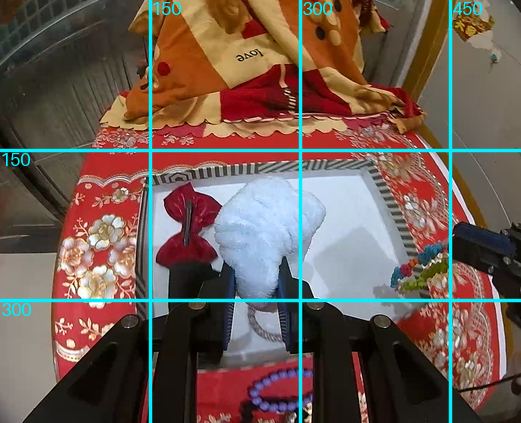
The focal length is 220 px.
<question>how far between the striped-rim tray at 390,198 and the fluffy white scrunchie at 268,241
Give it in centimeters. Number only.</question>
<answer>25.2</answer>
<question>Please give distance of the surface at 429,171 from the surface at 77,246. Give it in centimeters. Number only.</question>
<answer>65.3</answer>
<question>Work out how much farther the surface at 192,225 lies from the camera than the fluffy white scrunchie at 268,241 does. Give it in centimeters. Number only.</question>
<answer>13.8</answer>
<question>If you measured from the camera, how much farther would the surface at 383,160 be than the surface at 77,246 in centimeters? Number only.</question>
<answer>14.2</answer>
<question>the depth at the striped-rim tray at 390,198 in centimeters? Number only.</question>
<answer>27.9</answer>
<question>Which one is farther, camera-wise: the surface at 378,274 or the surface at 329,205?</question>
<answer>surface at 329,205</answer>
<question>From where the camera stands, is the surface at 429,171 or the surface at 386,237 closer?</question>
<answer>surface at 386,237</answer>
